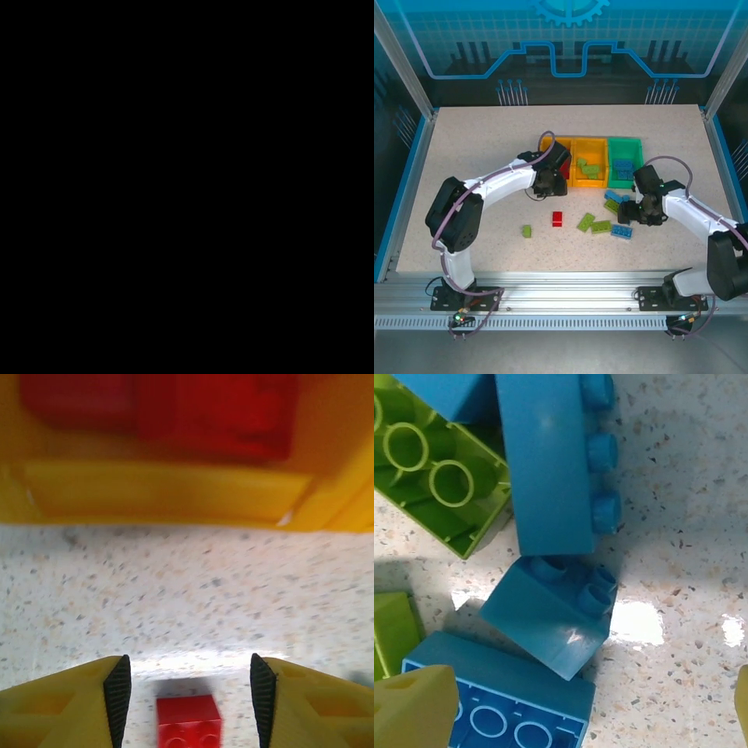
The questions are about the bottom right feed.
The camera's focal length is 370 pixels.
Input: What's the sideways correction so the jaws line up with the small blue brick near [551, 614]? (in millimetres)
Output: Roughly 12 mm to the left.
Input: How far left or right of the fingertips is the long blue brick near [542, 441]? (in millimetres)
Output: Approximately 13 mm to the left.
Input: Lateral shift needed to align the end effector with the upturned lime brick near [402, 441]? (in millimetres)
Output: Close to 55 mm to the left.
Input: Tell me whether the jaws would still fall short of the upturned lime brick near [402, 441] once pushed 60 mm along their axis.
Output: No.
